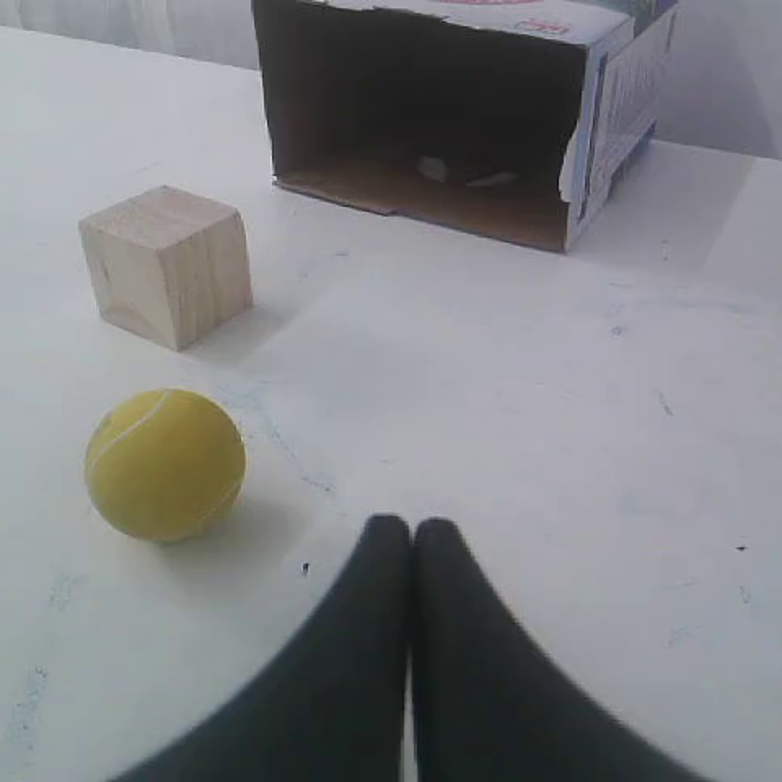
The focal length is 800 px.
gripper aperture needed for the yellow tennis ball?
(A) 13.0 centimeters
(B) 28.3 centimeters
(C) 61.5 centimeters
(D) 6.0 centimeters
D

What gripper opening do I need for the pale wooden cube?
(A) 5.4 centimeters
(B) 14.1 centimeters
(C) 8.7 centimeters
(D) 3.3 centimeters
C

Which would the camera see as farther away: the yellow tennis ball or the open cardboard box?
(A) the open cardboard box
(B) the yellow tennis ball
A

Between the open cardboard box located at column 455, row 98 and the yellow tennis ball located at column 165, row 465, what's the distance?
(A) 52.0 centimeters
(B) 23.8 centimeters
A

